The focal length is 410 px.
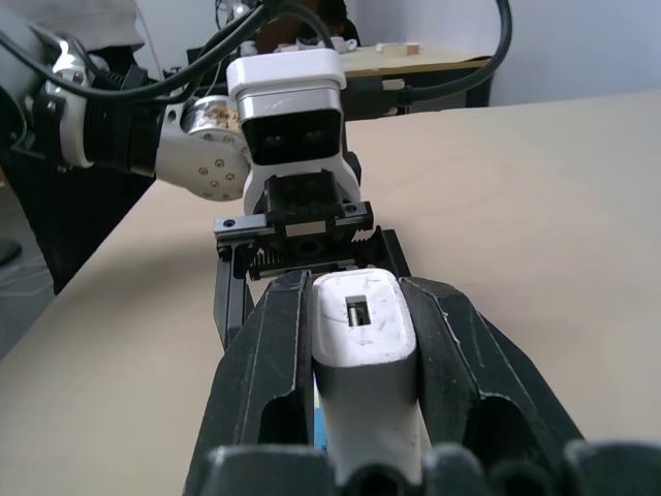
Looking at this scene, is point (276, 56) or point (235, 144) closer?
point (276, 56)

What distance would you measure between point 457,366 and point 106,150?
10.03 inches

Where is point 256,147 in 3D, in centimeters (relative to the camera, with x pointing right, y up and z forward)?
(-3.0, 4.3, 18.0)

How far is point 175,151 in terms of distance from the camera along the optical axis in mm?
255

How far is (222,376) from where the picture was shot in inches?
2.46

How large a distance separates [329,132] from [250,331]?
124mm

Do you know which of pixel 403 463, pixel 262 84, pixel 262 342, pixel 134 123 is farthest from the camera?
pixel 134 123

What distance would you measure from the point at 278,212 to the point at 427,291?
11.7 cm

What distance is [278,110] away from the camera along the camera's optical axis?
0.158 metres

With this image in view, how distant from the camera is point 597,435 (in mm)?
158

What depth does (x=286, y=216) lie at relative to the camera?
0.187 metres

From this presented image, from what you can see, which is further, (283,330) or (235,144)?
(235,144)

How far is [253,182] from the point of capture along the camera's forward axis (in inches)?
8.05

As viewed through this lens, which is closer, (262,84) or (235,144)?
(262,84)

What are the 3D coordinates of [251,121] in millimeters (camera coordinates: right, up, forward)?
(-29, 49, 161)

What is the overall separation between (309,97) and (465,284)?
0.148 m

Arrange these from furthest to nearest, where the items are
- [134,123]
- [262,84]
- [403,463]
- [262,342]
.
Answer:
[134,123], [262,84], [403,463], [262,342]

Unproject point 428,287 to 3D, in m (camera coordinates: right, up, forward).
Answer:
(0.021, -0.009, 0.085)

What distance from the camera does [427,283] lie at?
8.8 centimetres

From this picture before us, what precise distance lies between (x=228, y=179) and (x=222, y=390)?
0.732 ft

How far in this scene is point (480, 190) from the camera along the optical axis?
1.214 ft

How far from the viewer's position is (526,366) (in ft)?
0.208
